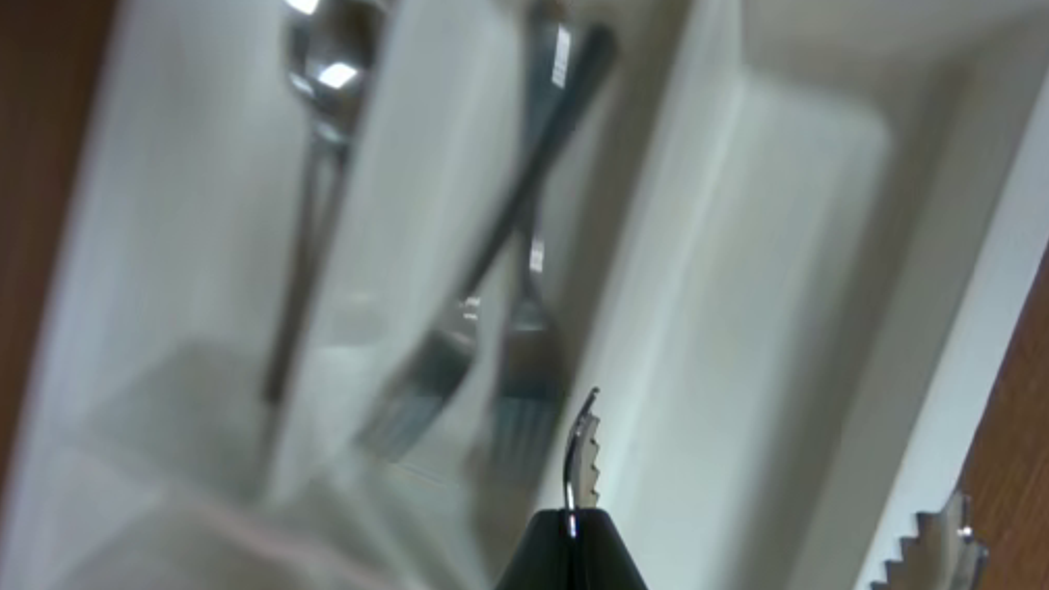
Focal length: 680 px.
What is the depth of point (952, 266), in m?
0.208
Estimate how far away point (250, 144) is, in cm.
30.7
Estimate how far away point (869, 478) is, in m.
0.225
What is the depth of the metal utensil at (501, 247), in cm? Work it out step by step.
Actual size: about 19.2 cm
Edges: (381, 455), (616, 49)
Size in the image = sqrt((616 - 381)^2 + (455 - 49)^2) = 469 px
Distance = focal length * actual size / size in the image = 680 * 19.2 / 469 = 27.8 cm
